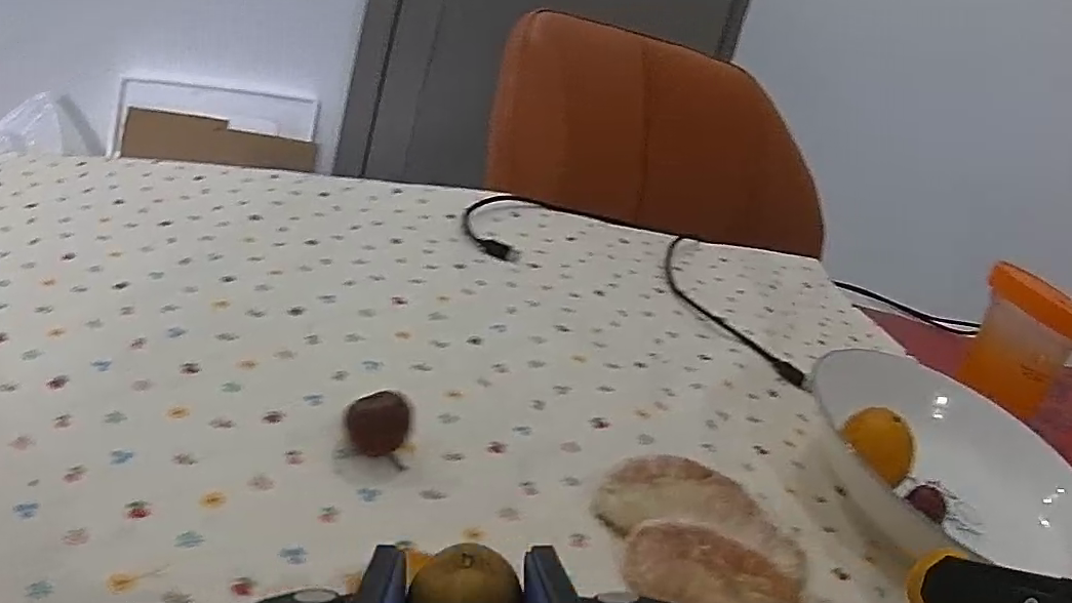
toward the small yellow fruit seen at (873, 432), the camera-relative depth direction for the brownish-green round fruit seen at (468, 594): farther
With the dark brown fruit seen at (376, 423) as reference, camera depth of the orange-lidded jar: farther.
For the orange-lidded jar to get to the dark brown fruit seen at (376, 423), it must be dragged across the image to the left.
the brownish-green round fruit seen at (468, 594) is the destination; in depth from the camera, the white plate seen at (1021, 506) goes closer
